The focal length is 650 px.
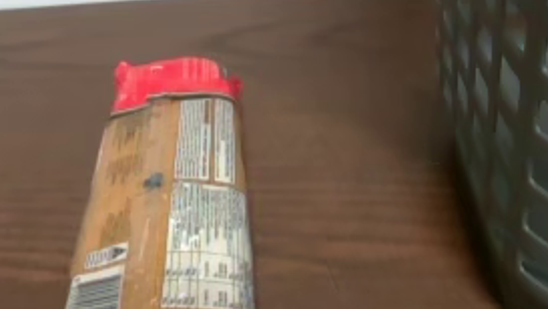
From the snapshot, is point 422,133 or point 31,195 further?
point 422,133

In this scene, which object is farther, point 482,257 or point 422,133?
point 422,133

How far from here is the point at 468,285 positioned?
0.33m

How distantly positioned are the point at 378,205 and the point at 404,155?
0.05 metres

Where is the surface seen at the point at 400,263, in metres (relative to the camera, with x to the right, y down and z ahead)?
(0.062, 0.055, 0.337)

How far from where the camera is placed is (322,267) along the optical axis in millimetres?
334

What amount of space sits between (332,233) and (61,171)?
17.5 centimetres

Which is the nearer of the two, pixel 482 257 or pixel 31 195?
pixel 482 257

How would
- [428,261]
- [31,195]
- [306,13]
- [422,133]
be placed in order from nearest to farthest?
[428,261], [31,195], [422,133], [306,13]

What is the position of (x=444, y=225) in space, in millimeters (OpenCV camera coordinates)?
(89, 38, 358)

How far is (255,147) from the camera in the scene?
16.48 inches

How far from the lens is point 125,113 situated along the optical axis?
15.92 inches

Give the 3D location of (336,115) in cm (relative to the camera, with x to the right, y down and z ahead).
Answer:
(4.0, -2.7, 44.7)

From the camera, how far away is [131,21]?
0.58 meters

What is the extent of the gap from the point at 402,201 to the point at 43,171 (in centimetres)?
22.0

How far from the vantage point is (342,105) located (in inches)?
17.96

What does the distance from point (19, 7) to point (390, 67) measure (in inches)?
14.34

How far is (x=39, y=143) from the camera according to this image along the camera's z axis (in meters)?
0.43

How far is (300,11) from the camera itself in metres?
0.58

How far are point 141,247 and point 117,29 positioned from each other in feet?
1.04

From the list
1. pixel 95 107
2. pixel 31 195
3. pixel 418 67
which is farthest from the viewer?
pixel 418 67

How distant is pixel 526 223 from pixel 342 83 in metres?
0.23

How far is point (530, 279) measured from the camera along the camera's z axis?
28.5 centimetres
